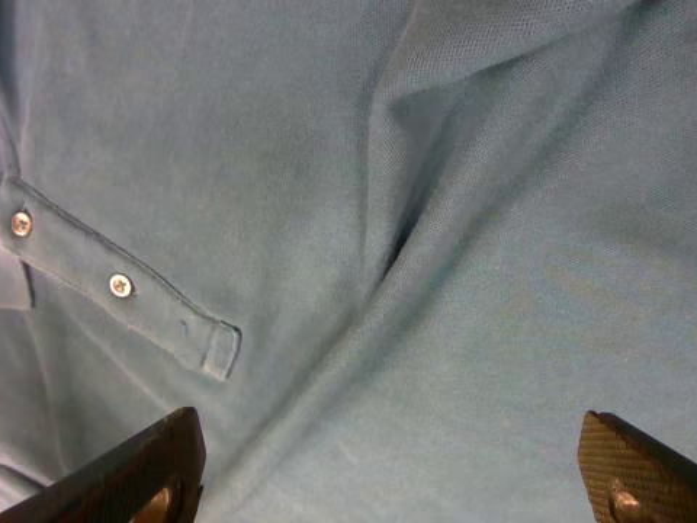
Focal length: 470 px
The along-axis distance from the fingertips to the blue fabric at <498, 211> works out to 10.0 cm.
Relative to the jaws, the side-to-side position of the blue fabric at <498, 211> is 3.6 cm right.
